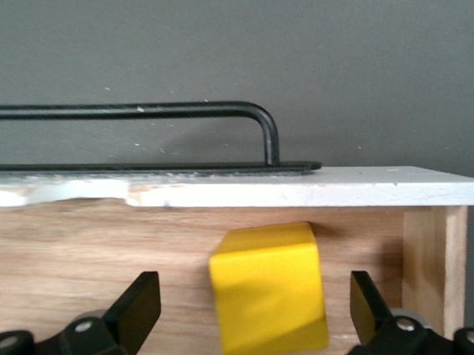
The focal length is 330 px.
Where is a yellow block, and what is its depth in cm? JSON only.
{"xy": [264, 267], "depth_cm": 15.1}
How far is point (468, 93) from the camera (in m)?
0.297
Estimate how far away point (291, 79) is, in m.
0.297
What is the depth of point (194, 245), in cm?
19.9
